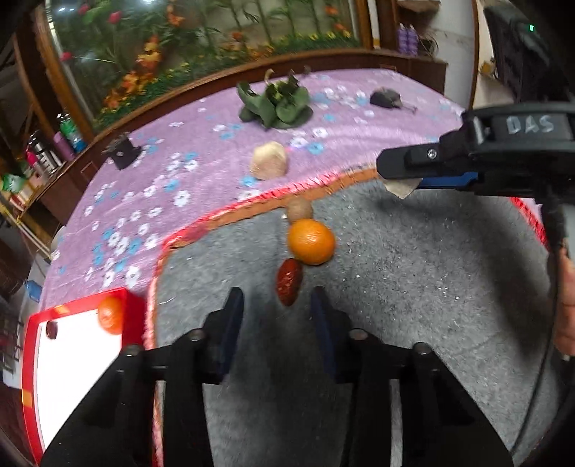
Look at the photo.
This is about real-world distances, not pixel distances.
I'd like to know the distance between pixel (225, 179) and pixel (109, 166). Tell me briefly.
Roughly 39.9 centimetres.
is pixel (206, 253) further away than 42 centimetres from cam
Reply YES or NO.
NO
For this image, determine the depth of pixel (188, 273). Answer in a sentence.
Pixel (188, 273) sits about 17.2 centimetres away.
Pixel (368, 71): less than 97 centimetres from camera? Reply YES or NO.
YES
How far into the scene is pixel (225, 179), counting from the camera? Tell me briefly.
Approximately 25.3 centimetres.
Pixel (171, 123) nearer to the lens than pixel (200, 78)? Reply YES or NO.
YES
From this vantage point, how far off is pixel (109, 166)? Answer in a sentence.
That's 41.3 centimetres.
